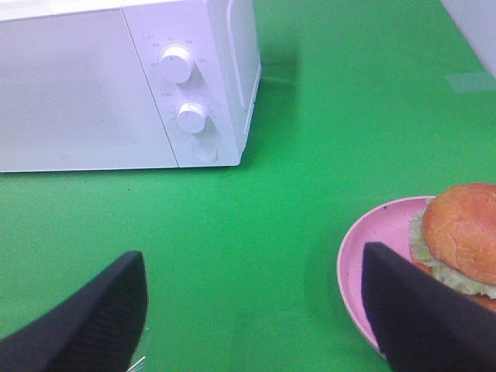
1. how much to nudge the hand left or right for the burger near (464,236)
(a) 0.178 m left
(b) 0.178 m right
b
2. Approach-axis distance from fingertips to the pink plate near (390,226), please.
(a) 0.472 m
(b) 0.805 m
(c) 0.277 m
c
3. How far laterally do the gripper fingers have to travel to be aligned with the pink plate near (390,226)?
(a) 0.162 m left
(b) 0.162 m right
b
